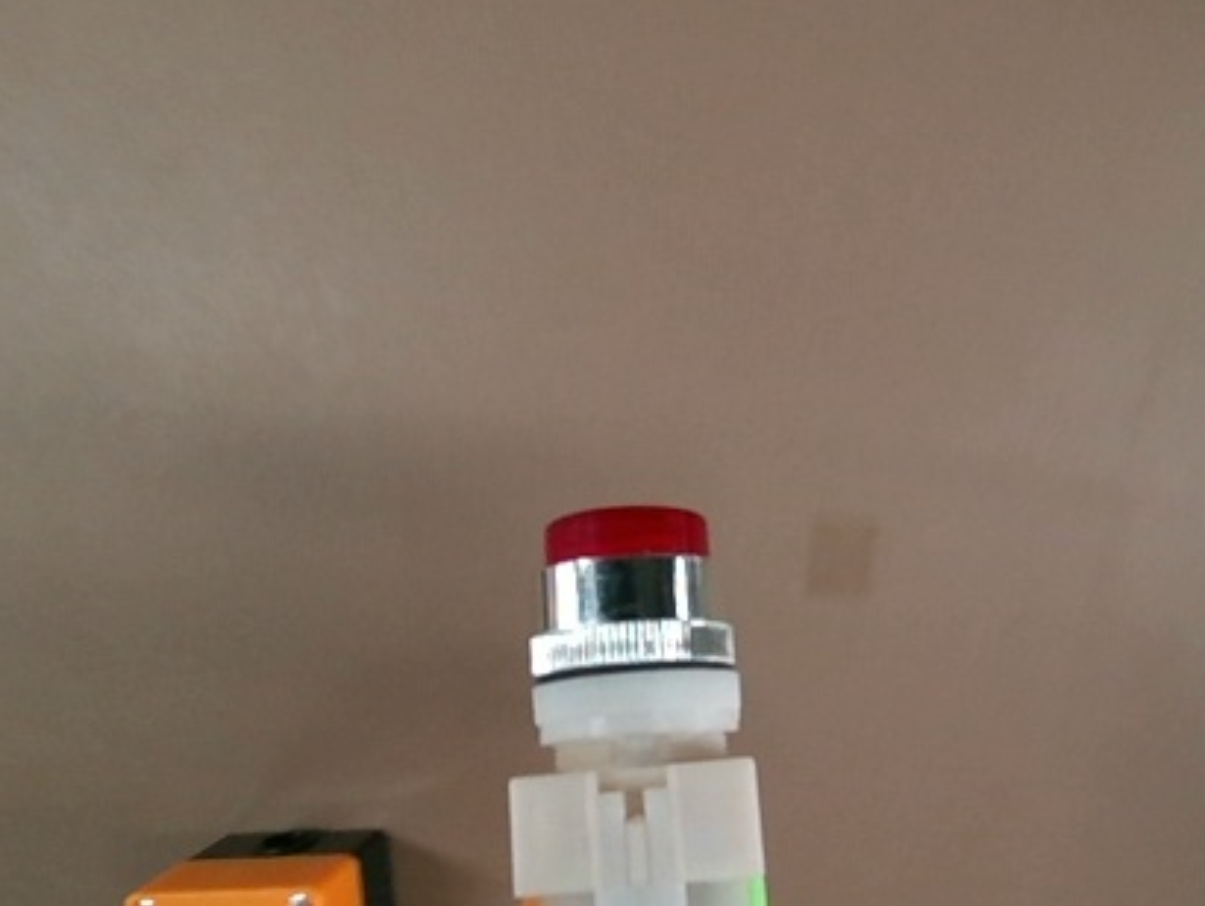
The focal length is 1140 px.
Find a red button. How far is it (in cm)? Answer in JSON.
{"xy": [601, 533], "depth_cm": 14.7}
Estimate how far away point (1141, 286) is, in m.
0.41
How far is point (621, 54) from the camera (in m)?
0.41
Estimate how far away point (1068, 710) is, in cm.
42.5
